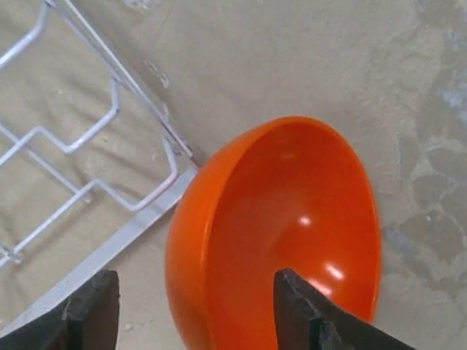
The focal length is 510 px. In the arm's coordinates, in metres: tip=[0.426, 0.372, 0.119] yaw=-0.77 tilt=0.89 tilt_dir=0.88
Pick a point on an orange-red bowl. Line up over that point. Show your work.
Orange-red bowl: at (293, 207)
Where the gripper would land: (194, 279)
Offset right in the picture ≈ 0.035 m
Offset up in the picture ≈ 0.023 m
Picture right, in the arm's axes = (cos(yaw), sin(yaw)) = (cos(-0.77), sin(-0.77)) = (0.718, -0.696)
Picture up, in the arm's axes = (-sin(yaw), cos(yaw)) = (0.696, 0.718)
Move = offset right × picture right + offset up × picture up = 0.035 × (0.718, -0.696) + 0.023 × (0.696, 0.718) = (0.041, -0.008) m
New position = tip + move = (0.426, 0.372) + (0.041, -0.008) = (0.467, 0.364) m
Distance to move = √(0.041² + (-0.008)²) = 0.042 m
Lined up already (within 0.02 m)? 0.042 ≥ 0.02, so no
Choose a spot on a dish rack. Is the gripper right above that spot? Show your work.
Dish rack: at (113, 232)
Where the gripper would land: (194, 279)
Offset right in the picture ≈ -0.051 m
Offset up in the picture ≈ 0.011 m
Picture right, in the arm's axes = (cos(yaw), sin(yaw)) = (cos(-0.77), sin(-0.77)) = (0.718, -0.696)
Picture up, in the arm's axes = (-sin(yaw), cos(yaw)) = (0.696, 0.718)
Move = offset right × picture right + offset up × picture up = -0.051 × (0.718, -0.696) + 0.011 × (0.696, 0.718) = (-0.029, 0.043) m
New position = tip + move = (0.426, 0.372) + (-0.029, 0.043) = (0.397, 0.415) m
Distance to move = √((-0.029)² + 0.043²) = 0.052 m
Lined up (within 0.02 m)? 0.052 ≥ 0.02, so no
